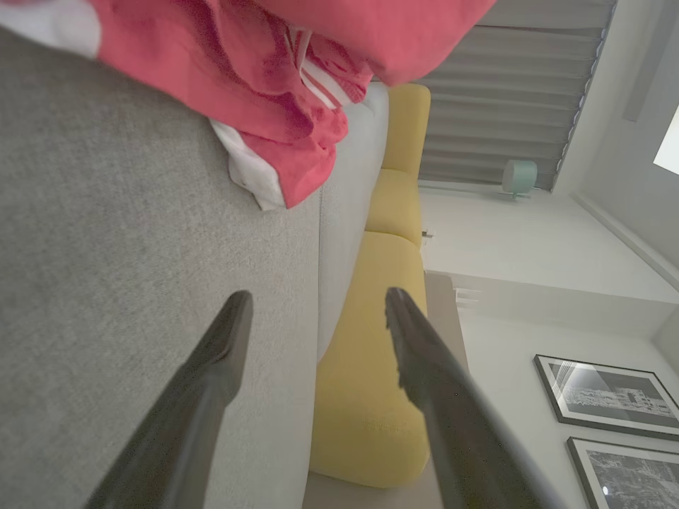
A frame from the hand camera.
[request] What's the additional depth of pixel (441, 103) compared with pixel (677, 112)?
Options: 0.630 m | 1.040 m | 1.719 m
[reply] 1.040 m
[request] What is the Euclidean distance between the garment seen at (259, 78) and pixel (104, 96)?
Options: 0.013 m | 0.027 m | 0.113 m | 0.055 m
[reply] 0.055 m
[request] the depth at pixel (104, 96)?
Options: 0.044 m | 0.095 m
[reply] 0.095 m
[request] Depth estimate for the garment seen at (259, 78), please.
Options: 0.129 m | 0.068 m
[reply] 0.129 m
[request] what is distance between pixel (379, 441) and pixel (67, 47)
Options: 0.966 m | 1.568 m | 0.595 m
[reply] 0.966 m
[request] Check: pixel (107, 72) nearer than 0.2 m to camera?
Options: No | Yes
[reply] Yes
[request] How far back from the lens is pixel (379, 441)?
Options: 1.550 m | 0.267 m | 0.480 m | 0.863 m
[reply] 0.863 m
